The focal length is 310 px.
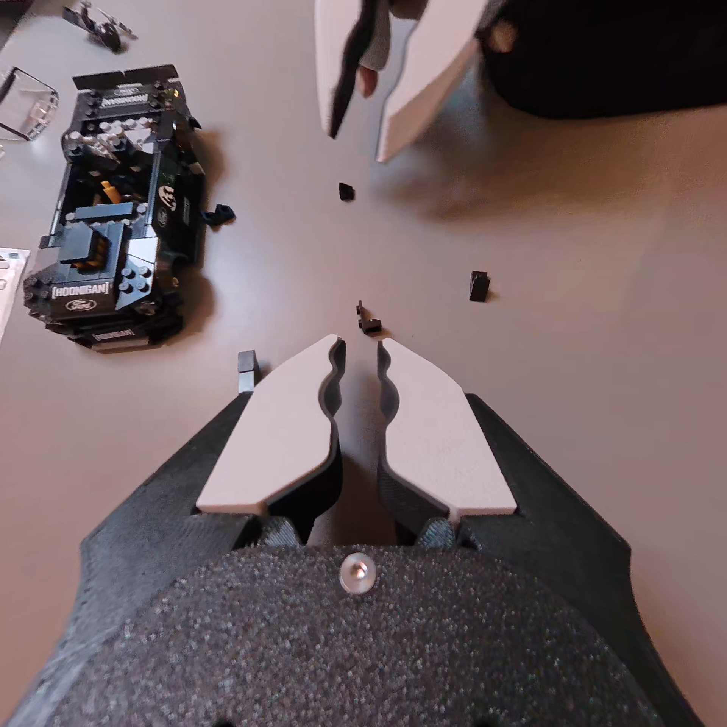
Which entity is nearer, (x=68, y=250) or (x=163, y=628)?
(x=163, y=628)

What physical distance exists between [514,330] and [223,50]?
0.30m

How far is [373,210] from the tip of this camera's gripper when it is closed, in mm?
92

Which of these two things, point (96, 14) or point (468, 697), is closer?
point (468, 697)

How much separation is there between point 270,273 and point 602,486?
0.20 m

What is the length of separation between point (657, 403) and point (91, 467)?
277 millimetres

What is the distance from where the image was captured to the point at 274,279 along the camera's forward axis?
6.92 inches

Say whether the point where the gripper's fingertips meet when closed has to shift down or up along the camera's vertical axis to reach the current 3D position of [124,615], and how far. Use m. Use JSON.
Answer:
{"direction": "down", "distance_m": 0.048}

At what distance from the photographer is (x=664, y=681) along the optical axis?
0.04 metres

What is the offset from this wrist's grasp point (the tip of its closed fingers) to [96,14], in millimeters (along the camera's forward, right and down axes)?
(92, -205, -261)

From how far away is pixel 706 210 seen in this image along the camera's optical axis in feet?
0.55

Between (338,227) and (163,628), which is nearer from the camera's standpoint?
(163,628)

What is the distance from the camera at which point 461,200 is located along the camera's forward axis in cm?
18.1

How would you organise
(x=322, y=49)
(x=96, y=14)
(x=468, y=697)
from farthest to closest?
(x=96, y=14) > (x=322, y=49) > (x=468, y=697)

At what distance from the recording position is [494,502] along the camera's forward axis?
0.06 meters

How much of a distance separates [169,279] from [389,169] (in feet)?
0.47

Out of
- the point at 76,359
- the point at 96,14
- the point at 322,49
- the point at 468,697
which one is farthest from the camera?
the point at 96,14

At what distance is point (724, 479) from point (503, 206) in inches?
6.60

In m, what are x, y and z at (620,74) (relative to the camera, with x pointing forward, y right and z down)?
(0.176, 0.149, -0.167)

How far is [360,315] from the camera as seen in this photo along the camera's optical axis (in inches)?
6.50

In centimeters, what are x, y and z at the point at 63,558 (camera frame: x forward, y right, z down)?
(14.2, -14.0, 9.1)

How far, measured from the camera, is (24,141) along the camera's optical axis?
0.22 metres

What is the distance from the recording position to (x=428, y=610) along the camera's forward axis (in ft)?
0.15

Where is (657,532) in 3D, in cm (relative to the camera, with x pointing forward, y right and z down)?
(13.0, 12.5, 7.2)

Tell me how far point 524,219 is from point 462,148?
63mm

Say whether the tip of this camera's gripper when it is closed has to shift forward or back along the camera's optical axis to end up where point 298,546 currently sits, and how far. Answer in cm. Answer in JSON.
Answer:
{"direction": "back", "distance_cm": 9.1}

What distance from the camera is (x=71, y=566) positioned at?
14.1 centimetres
